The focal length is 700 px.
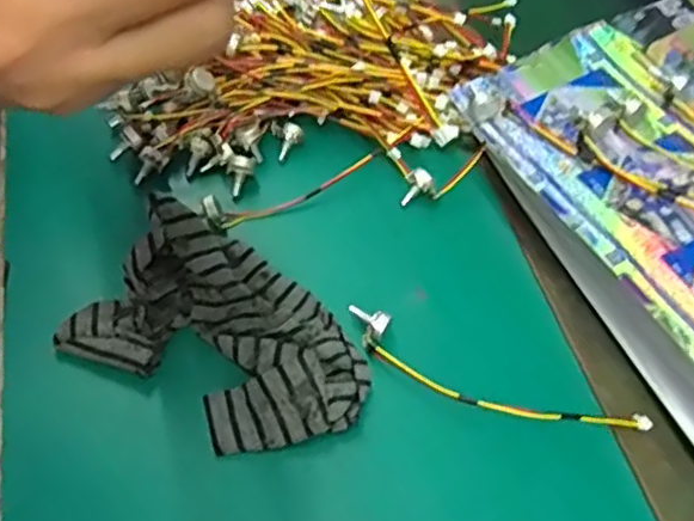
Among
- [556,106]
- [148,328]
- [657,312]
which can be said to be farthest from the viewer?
[556,106]

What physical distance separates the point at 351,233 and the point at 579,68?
7.01 inches

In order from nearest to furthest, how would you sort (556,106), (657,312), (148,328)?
(657,312) → (148,328) → (556,106)

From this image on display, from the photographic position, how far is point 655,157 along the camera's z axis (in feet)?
1.301

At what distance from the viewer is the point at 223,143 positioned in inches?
17.36

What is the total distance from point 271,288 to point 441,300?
0.111 meters

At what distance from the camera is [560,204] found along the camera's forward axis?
380 millimetres

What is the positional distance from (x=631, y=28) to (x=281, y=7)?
232mm

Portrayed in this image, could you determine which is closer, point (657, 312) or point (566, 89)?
point (657, 312)

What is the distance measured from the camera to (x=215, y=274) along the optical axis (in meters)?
0.374

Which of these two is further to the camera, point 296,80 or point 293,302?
point 296,80

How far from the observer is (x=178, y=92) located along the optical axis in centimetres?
44.8

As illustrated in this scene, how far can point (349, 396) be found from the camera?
35.4 cm

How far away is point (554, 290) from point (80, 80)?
0.317 meters

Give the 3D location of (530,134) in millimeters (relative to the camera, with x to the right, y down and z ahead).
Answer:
(110, -75, 418)

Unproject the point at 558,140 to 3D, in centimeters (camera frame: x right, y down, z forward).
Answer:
(12.4, -7.1, 41.2)

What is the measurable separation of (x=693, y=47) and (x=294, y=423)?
342 millimetres

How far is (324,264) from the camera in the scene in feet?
1.503

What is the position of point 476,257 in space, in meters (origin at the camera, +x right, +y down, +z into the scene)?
(0.080, -0.002, 0.435)

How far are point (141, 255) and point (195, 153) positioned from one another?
0.322 feet

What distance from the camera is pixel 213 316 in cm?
38.6

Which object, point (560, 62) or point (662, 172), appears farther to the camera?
point (560, 62)

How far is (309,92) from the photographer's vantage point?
0.444m
